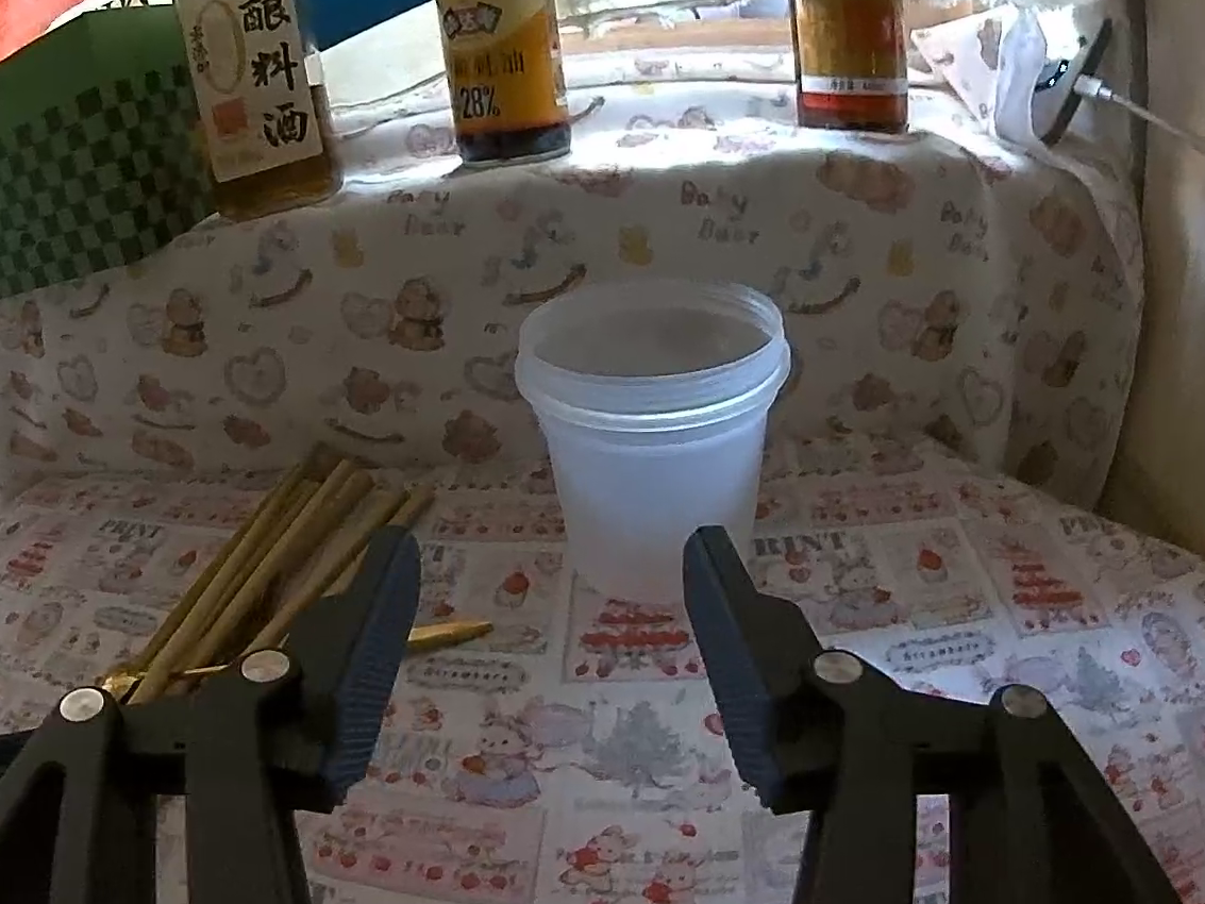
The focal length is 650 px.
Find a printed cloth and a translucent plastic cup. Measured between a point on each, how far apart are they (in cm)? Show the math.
Printed cloth: pixel (555, 856), depth ≈ 15.1 cm
Translucent plastic cup: pixel (650, 386), depth ≈ 19.1 cm
Gap across the image ≈ 13.8 cm
Depth gap = 19.1 − 15.1 = 4.0 cm
Straight-line distance = √(gap across the image² + depth gap²) = √(13.8² + 4.0²) = 14.4 cm
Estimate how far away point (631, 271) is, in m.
0.29
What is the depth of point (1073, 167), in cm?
23.6
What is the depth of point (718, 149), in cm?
28.2
